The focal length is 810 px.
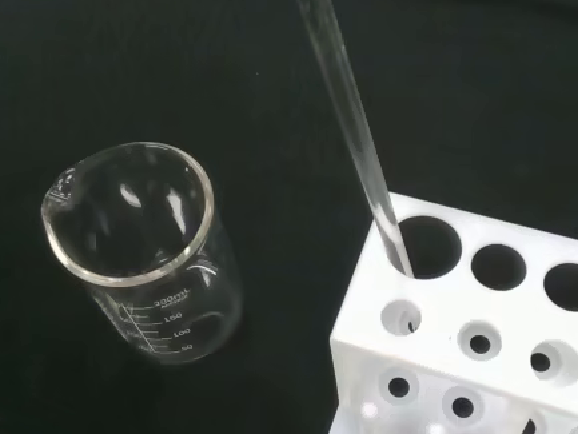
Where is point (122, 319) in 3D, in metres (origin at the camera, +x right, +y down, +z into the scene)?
(-0.072, 0.045, 0.361)

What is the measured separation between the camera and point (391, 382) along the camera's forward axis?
386mm

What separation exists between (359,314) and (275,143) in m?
0.177

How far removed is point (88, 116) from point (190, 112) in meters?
0.060

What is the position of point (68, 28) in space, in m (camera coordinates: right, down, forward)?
(-0.139, -0.120, 0.527)

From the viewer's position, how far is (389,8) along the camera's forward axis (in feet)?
1.681

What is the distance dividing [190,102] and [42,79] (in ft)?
0.310

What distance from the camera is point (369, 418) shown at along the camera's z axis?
1.022ft

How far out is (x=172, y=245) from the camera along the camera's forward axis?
39.9cm

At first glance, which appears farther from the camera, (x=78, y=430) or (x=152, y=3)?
(x=152, y=3)

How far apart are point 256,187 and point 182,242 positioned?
0.234 feet

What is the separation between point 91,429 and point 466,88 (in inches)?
10.86

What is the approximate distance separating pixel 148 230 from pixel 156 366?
0.224 feet

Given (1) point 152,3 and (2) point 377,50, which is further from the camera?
(1) point 152,3

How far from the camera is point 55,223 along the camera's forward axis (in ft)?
1.121

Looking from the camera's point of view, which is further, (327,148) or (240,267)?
(327,148)

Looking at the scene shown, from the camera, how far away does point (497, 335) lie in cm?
30.6

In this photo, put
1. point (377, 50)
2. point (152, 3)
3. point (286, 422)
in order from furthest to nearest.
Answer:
1. point (152, 3)
2. point (377, 50)
3. point (286, 422)

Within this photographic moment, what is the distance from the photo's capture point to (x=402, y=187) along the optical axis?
1.455 ft

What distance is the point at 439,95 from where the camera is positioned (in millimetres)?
474

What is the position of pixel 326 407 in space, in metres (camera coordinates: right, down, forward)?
(0.018, 0.090, 0.385)

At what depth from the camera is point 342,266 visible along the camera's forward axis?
422mm

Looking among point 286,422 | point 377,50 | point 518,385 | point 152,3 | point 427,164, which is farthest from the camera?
point 152,3
